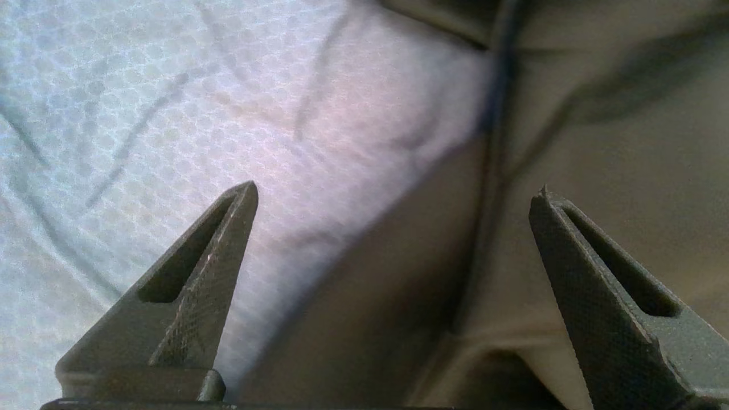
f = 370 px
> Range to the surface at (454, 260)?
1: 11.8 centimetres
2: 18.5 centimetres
2
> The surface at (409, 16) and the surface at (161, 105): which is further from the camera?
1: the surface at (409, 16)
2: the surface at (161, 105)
1
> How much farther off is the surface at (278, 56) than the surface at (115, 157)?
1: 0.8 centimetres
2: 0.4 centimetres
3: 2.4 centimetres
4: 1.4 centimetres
3
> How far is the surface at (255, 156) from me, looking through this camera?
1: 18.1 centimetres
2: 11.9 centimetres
1
